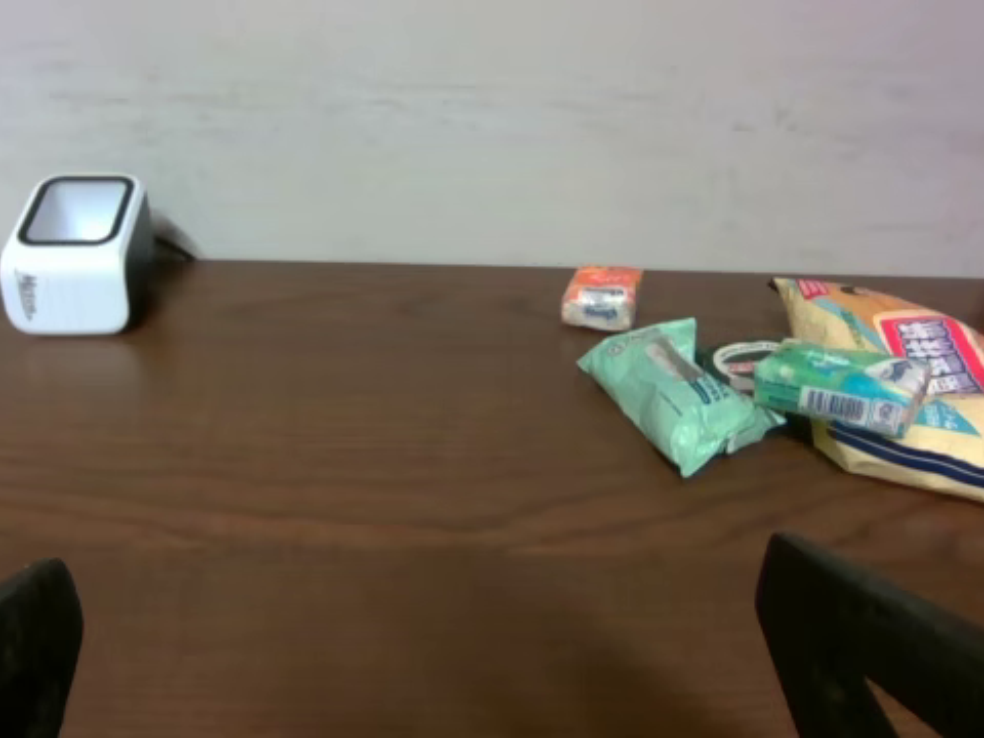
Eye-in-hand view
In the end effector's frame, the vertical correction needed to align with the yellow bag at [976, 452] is 11 centimetres down.
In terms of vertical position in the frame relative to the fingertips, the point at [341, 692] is further down.
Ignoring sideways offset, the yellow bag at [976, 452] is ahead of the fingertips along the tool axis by 23 centimetres.
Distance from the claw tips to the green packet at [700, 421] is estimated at 31 centimetres.
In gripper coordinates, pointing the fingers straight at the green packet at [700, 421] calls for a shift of 16 centimetres right and 11 centimetres down.
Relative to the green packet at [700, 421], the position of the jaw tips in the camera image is lower.
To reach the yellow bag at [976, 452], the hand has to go right.
